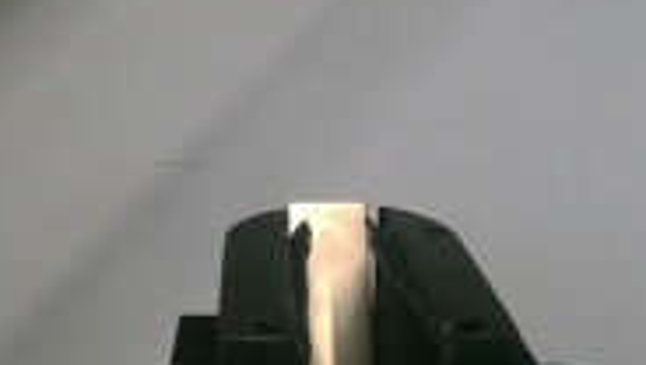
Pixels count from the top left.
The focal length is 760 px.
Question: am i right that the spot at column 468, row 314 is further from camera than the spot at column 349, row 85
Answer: no

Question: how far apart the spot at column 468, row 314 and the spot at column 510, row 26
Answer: About 178 millimetres.

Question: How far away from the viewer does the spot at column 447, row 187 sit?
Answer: The camera is 210 millimetres from the spot at column 447, row 187.

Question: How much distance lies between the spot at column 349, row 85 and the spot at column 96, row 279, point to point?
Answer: About 90 millimetres.

